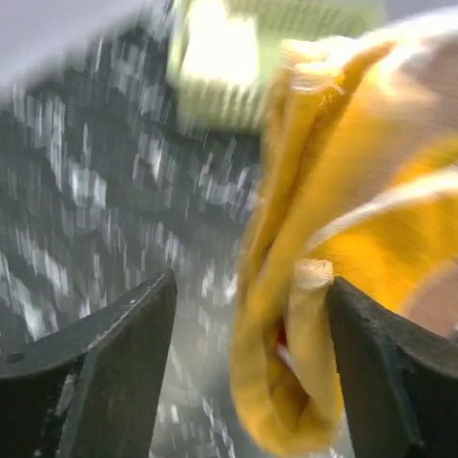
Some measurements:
In gripper-forward terms, how far away is the green basket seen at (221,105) from the tips? Answer in a sentence. Depth-wise, along the approach, the green basket lies in front of the fingers by 37.9cm.
gripper has to go left to reach the green basket? Yes or no? Yes
How far apart are the jaw tips and the yellow cloth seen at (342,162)? Answer in a sentence. The straight-line distance between the gripper tips and the yellow cloth is 5.4cm.
